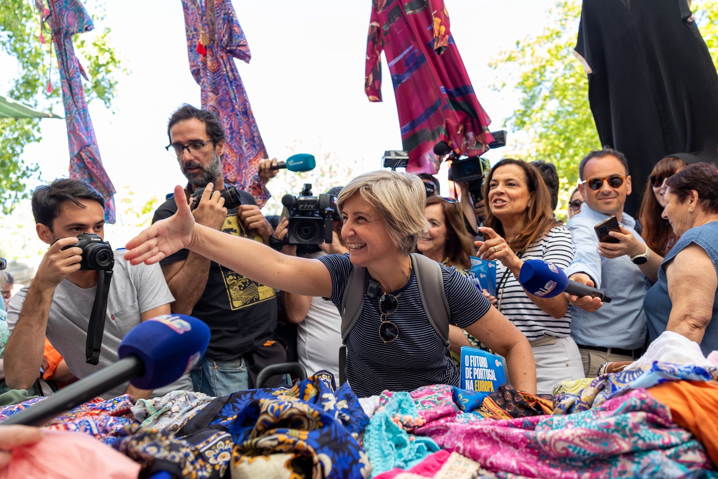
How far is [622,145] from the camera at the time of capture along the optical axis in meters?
3.89

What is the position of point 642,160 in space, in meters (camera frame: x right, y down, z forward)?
(2.02, -0.57, 3.85)

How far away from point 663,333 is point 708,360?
0.13 meters

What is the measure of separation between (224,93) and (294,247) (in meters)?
1.79

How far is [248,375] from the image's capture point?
10.5ft

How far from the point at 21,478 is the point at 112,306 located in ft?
5.62

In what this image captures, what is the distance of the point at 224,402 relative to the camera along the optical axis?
1660mm

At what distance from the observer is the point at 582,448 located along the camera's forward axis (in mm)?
1224

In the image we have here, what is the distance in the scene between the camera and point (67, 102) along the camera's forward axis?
4.57 m

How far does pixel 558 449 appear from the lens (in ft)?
4.12

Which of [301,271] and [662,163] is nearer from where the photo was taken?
[301,271]

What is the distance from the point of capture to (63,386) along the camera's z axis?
3.06 metres

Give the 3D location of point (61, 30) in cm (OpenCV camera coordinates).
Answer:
(-255, -179, 463)

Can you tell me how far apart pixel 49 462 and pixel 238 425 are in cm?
48

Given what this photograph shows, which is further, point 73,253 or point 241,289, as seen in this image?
point 241,289

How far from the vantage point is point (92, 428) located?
1502 mm

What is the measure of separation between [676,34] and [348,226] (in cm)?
281

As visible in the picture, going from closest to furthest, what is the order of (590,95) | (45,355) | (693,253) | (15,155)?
(693,253) < (45,355) < (590,95) < (15,155)

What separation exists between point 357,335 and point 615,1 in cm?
312

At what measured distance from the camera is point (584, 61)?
157 inches

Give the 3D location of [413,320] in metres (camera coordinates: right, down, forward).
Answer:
(0.24, 0.35, 2.36)

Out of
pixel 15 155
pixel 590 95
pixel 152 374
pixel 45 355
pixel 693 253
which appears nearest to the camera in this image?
pixel 152 374

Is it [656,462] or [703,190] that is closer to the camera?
[656,462]
